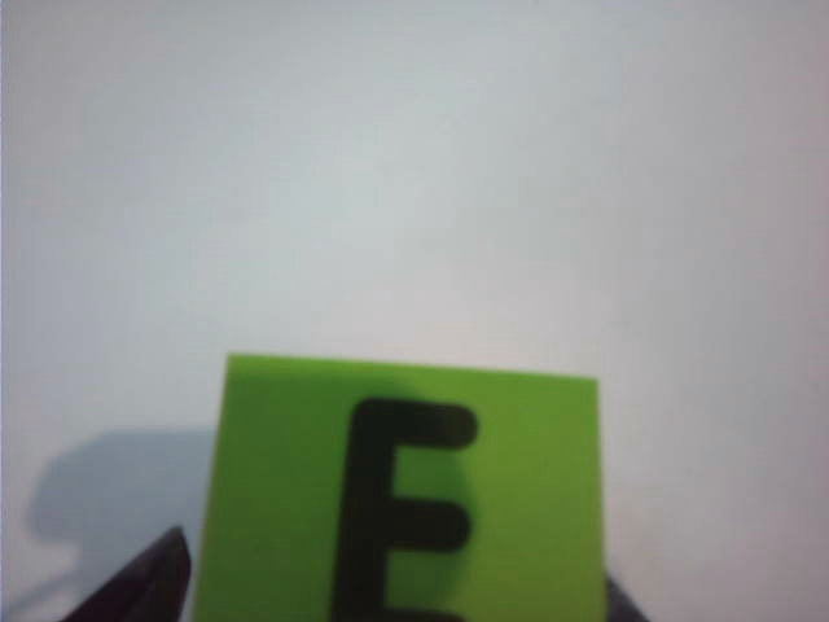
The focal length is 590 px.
how far is the green block at (261, 556) away from the gripper tips
A rough figure will do.
Answer: ~1 inch
